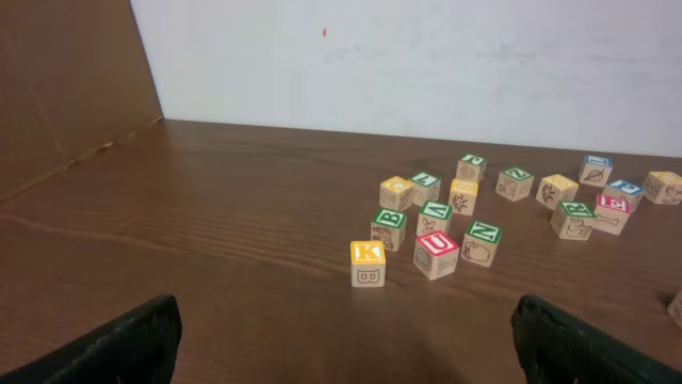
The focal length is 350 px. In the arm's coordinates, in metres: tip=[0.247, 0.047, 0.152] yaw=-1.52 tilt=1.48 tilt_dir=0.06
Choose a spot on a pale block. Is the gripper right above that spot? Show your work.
Pale block: pixel (368, 257)
Going straight down, the gripper lands: below the picture
Offset right in the picture ~ 0.021 m
Offset up in the picture ~ 0.168 m
Picture right, in the arm's axes = (cos(yaw), sin(yaw)) = (cos(-1.52), sin(-1.52)) = (0.051, -0.999)
Picture up, in the arm's axes = (-sin(yaw), cos(yaw)) = (0.999, 0.051)
Move = offset right * picture right + offset up * picture up = 0.021 * (0.051, -0.999) + 0.168 * (0.999, 0.051) = (0.169, -0.012) m
New position = tip + move = (0.247, 0.047) + (0.169, -0.012) = (0.416, 0.035) m
Length of the move = sqrt(0.169**2 + (-0.012)**2) = 0.169 m
Lined up (within 0.02 m)? 0.169 >= 0.02, so no
